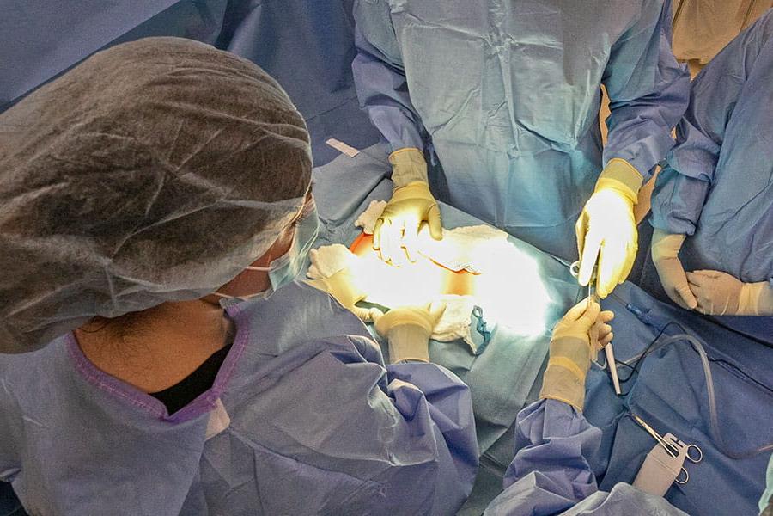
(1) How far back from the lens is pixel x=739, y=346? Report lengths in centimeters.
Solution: 131.5 centimeters.
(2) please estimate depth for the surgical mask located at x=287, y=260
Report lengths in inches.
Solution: 38.4 inches.
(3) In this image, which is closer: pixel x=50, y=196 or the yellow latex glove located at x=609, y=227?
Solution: Pixel x=50, y=196.
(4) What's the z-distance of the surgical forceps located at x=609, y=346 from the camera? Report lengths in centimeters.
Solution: 127.3 centimeters.
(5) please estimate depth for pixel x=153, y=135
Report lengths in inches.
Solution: 32.2 inches.
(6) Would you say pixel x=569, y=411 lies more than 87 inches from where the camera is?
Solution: No.
